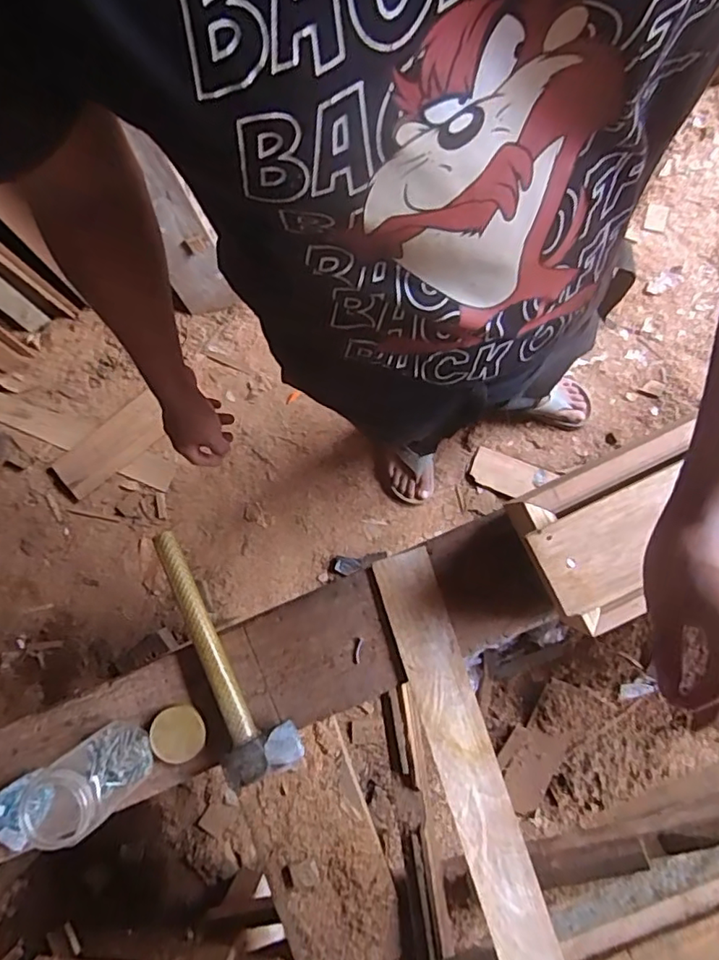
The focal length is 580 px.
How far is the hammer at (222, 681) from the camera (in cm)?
66.8
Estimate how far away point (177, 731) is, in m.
0.666
